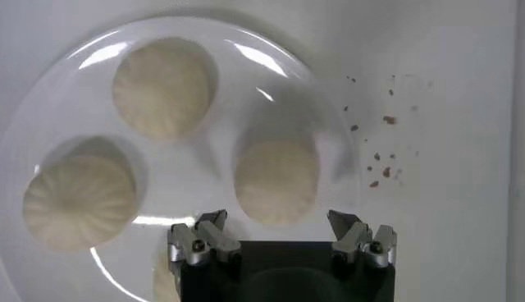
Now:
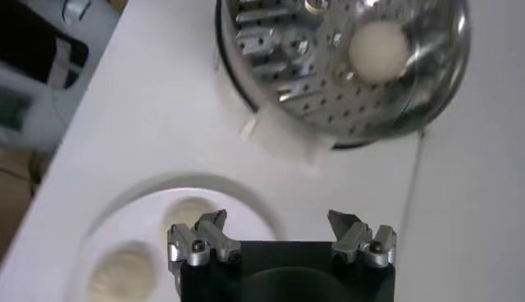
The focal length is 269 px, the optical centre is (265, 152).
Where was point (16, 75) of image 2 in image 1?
out of view
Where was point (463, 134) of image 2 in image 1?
out of view
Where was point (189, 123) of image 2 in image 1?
out of view
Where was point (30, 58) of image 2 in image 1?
out of view
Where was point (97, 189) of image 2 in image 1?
out of view
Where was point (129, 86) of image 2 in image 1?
out of view
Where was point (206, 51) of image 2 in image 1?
out of view
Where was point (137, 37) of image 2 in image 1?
out of view
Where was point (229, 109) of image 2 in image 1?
out of view
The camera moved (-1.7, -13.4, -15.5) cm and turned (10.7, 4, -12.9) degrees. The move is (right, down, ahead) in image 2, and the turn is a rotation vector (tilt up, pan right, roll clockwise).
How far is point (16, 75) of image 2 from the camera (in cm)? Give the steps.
Match in image 1: out of view, so can't triangulate
Depth ≈ 76.2 cm
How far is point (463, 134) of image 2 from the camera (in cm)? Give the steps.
Match in image 1: out of view, so can't triangulate
Depth ≈ 52.4 cm
